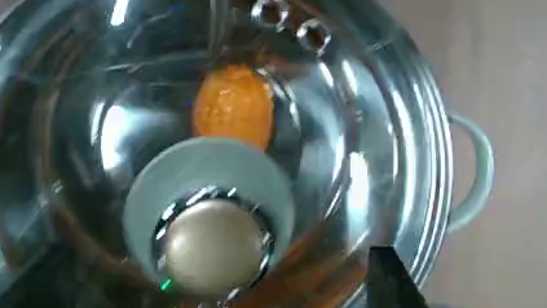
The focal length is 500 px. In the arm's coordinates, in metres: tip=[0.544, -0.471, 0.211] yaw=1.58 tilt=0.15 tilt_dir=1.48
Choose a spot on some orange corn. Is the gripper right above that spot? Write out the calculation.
Orange corn: at (232, 105)
Spot straight below the gripper: (221, 241)
Error right in the picture ≈ 0.015 m
Error up in the picture ≈ 0.025 m
Picture right, in the arm's axes = (cos(yaw), sin(yaw)) = (cos(1.58), sin(1.58)) = (-0.009, 1.000)
Picture up, in the arm's axes = (-sin(yaw), cos(yaw)) = (-1.000, -0.009)
Move = error right × picture right + error up × picture up = 0.015 × (-0.009, 1.000) + 0.025 × (-1.000, -0.009) = (-0.025, 0.015) m
Goal = tip + move = (0.544, -0.471) + (-0.025, 0.015) = (0.519, -0.456) m
Distance to move = √((-0.025)² + 0.015²) = 0.029 m
Lined up (within 0.02 m)? 0.029 ≥ 0.02, so no
